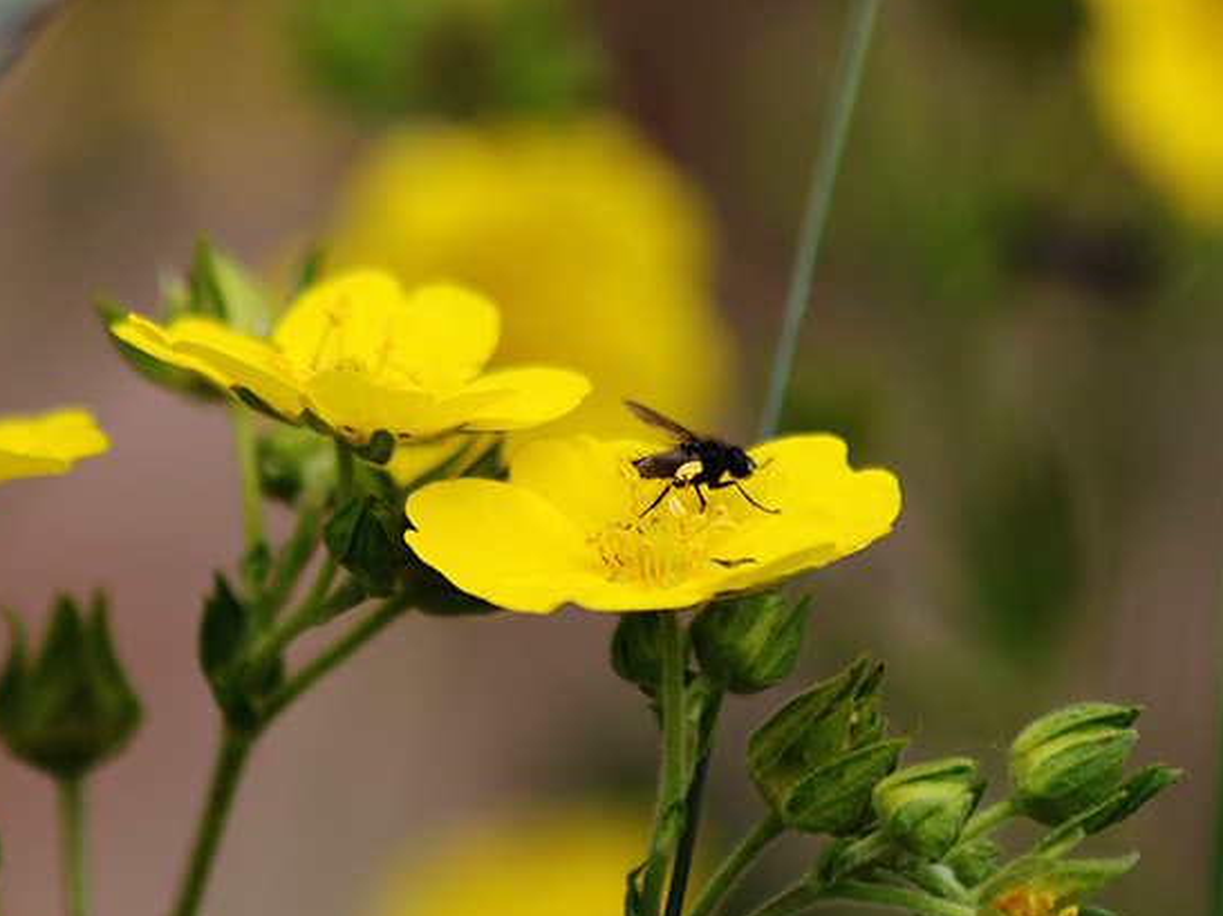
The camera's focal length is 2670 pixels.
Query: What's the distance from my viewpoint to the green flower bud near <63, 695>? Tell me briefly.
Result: 0.120 m or so.
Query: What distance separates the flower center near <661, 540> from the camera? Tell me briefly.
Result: 0.118 m or so.
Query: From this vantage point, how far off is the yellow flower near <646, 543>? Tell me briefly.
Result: Estimated at 0.118 m.
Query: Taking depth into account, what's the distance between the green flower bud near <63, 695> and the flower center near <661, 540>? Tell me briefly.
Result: Roughly 0.028 m in a straight line.
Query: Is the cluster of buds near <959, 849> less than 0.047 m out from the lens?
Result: Nope.
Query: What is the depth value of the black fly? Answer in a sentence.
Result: The depth is 0.121 m.
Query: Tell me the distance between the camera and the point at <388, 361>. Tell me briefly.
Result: Around 0.122 m.
